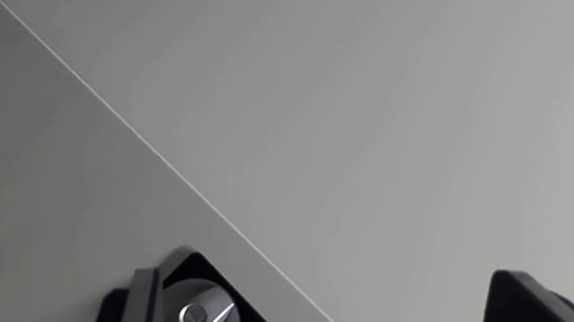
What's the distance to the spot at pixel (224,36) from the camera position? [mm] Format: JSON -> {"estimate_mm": 602}
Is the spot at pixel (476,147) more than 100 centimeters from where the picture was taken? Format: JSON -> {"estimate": false}
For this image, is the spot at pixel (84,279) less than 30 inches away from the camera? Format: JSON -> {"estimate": true}
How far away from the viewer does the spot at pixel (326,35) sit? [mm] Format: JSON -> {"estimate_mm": 593}
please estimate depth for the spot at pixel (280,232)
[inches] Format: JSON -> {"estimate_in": 19.8}
